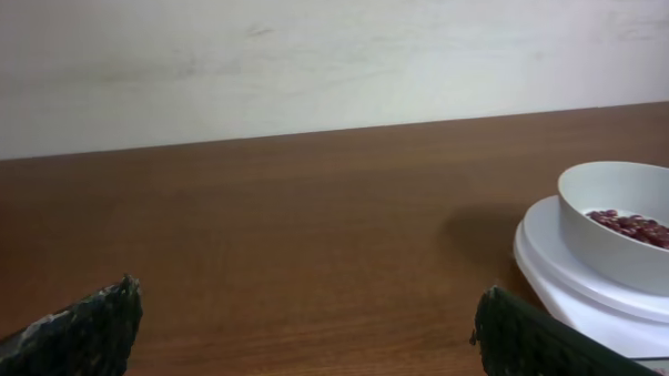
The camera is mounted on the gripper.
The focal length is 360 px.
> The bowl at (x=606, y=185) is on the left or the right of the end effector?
Right, judging by the image.
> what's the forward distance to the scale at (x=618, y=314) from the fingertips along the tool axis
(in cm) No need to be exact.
11 centimeters more.
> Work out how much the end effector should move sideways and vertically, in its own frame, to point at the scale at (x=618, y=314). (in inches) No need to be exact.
Move the gripper 8 inches right and 5 inches down.
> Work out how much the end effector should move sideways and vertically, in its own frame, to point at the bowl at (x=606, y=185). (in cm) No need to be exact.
To center the bowl at (x=606, y=185) on the tool axis, the gripper moves 25 centimeters right and 7 centimeters down.
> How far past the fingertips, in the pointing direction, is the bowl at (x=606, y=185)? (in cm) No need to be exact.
20 centimeters in the pointing direction.
